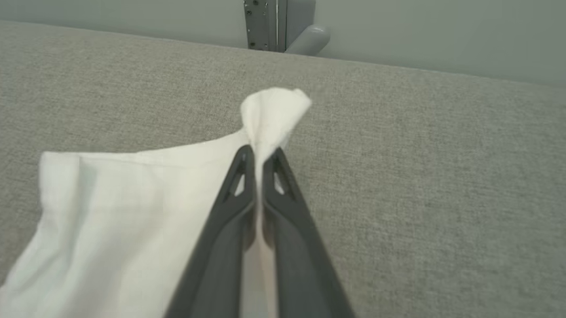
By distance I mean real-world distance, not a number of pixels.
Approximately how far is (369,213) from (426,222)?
0.080ft

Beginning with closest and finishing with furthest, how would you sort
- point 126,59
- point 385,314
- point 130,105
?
point 385,314 < point 130,105 < point 126,59

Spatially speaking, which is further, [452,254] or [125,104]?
[125,104]

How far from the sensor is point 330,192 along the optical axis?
0.156 m

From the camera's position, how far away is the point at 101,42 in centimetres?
21.0

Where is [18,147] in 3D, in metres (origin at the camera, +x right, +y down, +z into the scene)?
(-0.138, -0.005, 0.152)

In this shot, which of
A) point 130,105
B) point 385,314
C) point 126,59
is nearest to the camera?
point 385,314

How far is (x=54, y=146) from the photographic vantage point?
0.154 m

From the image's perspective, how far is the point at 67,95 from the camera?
174 mm

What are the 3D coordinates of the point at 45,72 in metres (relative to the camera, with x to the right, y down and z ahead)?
(-0.151, -0.055, 0.184)

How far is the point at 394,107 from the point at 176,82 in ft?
0.426

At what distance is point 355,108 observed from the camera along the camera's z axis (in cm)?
18.8

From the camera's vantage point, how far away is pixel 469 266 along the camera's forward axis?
0.143m

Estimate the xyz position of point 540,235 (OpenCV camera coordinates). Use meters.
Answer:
(0.112, 0.033, 0.154)

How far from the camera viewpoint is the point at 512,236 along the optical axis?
15.3 centimetres

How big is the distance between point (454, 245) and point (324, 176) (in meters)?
0.061

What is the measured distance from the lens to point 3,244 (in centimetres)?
12.7

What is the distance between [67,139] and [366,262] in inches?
6.15

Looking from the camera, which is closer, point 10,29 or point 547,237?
point 547,237

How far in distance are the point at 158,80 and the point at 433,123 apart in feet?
0.531

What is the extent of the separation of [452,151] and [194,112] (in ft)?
0.453

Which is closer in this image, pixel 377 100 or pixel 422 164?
pixel 422 164

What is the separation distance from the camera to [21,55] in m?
0.193
